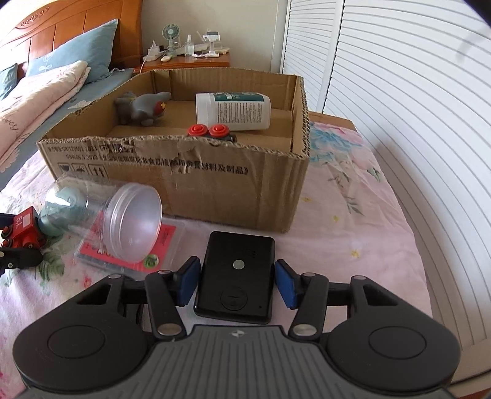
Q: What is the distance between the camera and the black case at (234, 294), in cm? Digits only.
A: 11.8
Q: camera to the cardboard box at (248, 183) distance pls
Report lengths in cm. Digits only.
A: 14.8
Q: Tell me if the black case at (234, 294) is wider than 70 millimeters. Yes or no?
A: no
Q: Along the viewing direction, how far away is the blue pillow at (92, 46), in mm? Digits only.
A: 752
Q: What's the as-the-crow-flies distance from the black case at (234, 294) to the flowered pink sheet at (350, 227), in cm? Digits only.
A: 13.1
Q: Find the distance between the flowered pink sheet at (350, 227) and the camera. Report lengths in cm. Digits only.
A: 19.1
